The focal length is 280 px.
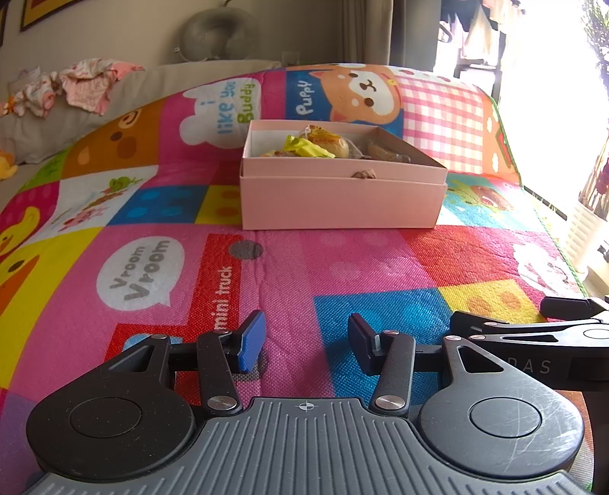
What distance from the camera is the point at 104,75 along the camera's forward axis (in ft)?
2.406

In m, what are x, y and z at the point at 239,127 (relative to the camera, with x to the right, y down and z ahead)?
(-0.103, -0.189, 0.399)

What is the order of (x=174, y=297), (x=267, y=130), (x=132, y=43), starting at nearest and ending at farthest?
1. (x=174, y=297)
2. (x=267, y=130)
3. (x=132, y=43)

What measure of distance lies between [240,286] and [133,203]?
7.90 inches

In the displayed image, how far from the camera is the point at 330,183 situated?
0.244 m

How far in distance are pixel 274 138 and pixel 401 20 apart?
2.285 ft

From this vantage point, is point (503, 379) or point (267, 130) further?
point (267, 130)

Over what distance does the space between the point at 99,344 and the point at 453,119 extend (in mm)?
583

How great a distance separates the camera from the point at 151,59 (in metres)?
0.881

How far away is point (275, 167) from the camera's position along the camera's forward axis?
231mm

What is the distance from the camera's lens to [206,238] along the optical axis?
238 mm

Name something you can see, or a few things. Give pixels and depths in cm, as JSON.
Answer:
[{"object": "grey neck pillow", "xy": [216, 34], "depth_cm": 87.4}, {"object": "pink open box", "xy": [342, 198], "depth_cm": 25.3}, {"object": "colourful play mat", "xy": [342, 266], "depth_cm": 22.2}, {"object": "yellow packet", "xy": [308, 149], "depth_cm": 29.5}]

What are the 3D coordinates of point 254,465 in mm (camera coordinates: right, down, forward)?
(-10, 41, 43)

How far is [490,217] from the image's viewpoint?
1.087 feet

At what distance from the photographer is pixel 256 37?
0.926 m

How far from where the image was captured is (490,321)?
0.145 m

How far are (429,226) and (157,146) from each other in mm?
404

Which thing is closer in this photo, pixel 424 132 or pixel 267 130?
pixel 267 130
